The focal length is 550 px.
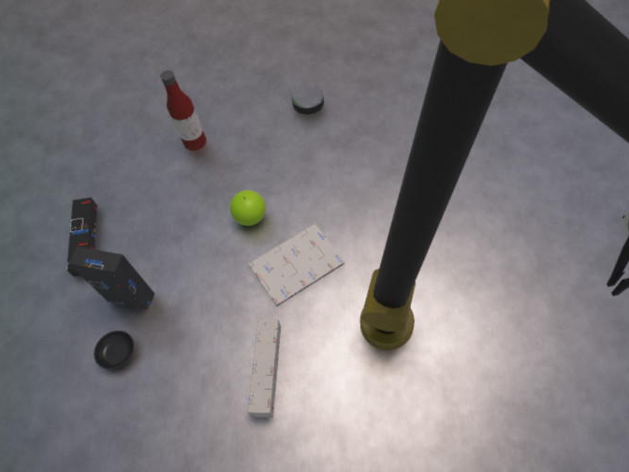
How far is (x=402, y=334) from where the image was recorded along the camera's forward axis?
111.7cm

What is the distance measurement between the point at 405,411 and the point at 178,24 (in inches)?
51.28

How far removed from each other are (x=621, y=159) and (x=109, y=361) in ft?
4.18

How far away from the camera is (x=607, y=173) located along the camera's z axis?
4.287ft

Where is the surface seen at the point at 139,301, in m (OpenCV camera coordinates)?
(-0.367, 0.138, 1.193)

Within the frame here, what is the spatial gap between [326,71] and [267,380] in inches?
34.83

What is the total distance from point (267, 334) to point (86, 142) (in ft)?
2.49

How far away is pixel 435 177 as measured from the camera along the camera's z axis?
2.069 feet

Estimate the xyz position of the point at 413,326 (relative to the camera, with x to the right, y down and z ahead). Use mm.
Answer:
(203, 186, 1126)

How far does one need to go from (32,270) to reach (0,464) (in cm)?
42.0

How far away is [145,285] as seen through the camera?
120.2cm

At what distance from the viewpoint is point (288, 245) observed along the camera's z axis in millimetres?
1272

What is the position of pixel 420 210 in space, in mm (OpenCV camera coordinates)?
(135, -33, 697)

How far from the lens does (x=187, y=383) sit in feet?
3.75

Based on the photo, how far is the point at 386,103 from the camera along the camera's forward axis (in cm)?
147.6

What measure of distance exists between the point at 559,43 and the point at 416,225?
1.086ft

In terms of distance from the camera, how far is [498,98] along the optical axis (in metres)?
1.45

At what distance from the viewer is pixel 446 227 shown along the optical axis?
1.27 metres

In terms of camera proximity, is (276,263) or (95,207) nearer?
(276,263)
